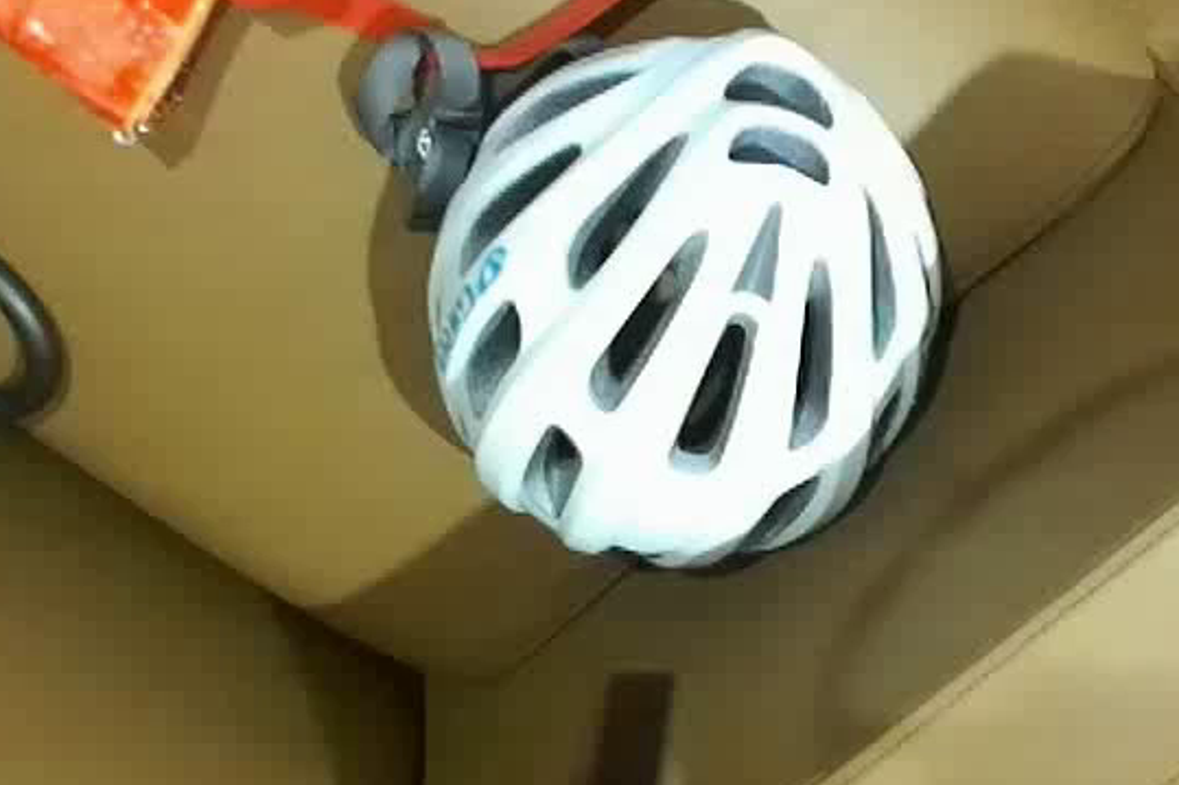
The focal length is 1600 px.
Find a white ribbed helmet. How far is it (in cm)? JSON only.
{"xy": [683, 291], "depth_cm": 59.9}
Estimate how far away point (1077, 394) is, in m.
0.628
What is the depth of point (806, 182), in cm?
59.6
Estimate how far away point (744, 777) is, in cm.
64.1
